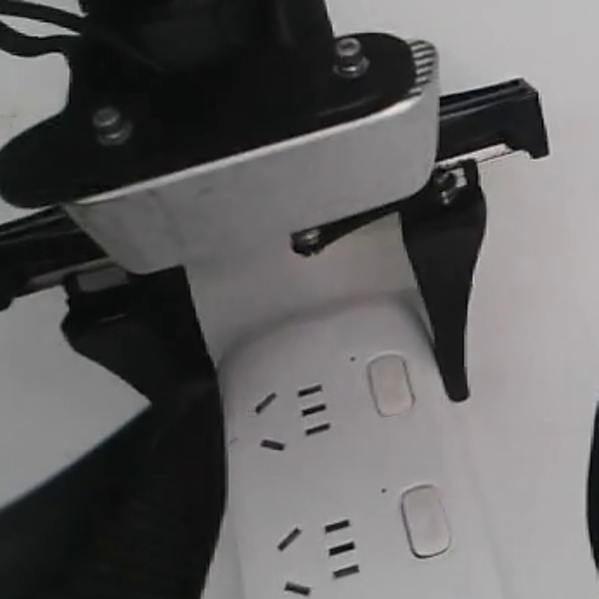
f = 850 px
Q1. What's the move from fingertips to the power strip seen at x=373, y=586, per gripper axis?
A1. 0.7 centimetres to the left / 10.1 centimetres down / 9.4 centimetres forward

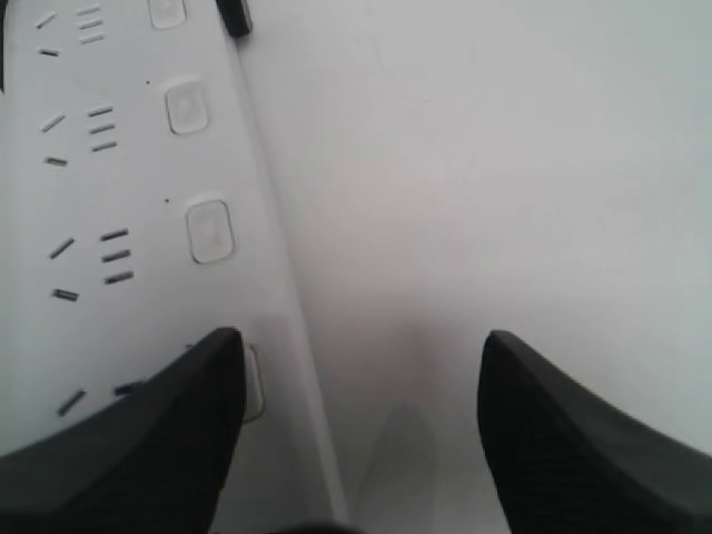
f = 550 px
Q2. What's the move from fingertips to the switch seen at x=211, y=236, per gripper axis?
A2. 3.9 centimetres to the left / 2.4 centimetres up / 3.8 centimetres forward

